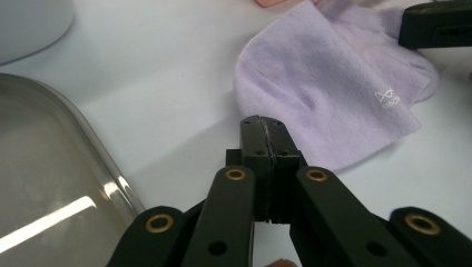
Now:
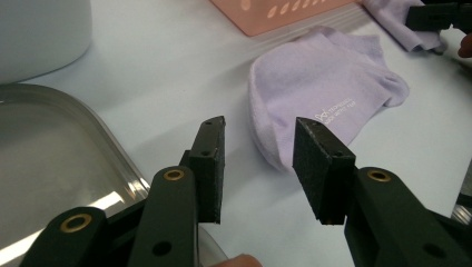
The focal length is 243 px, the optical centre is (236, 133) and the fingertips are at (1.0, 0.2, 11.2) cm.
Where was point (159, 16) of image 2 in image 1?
out of view
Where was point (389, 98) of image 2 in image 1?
[425, 86]
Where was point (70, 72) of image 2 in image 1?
[49, 56]
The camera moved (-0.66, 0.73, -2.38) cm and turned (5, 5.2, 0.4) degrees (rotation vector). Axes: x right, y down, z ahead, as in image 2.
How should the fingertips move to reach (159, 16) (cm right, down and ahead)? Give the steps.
In image 1: out of view, so can't triangulate
Estimated depth ~ 16.8 cm
Right of the camera = (x - centre x) * depth / focal length = (159 - 236) * 16.8 / 243 = -5.3 cm
Down from the camera = (y - centre y) * depth / focal length = (16 - 133) * 16.8 / 243 = -8.1 cm
Offset = (right, down, depth) - fingertips = (-5.3, -8.1, 16.8) - (1.0, 0.2, 11.2) = (-6.3, -8.3, 5.6) cm
Between the fingers? no
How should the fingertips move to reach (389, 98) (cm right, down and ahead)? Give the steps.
In image 1: (425, 86)
Lens distortion: too large to triangulate
Estimated depth ~ 19.3 cm
Right of the camera = (x - centre x) * depth / focal length = (389 - 236) * 19.3 / 243 = 12.2 cm
Down from the camera = (y - centre y) * depth / focal length = (98 - 133) * 19.3 / 243 = -2.8 cm
Offset = (right, down, depth) - fingertips = (12.2, -2.8, 19.3) - (1.0, 0.2, 11.2) = (11.2, -3.0, 8.1) cm
Between the fingers? no
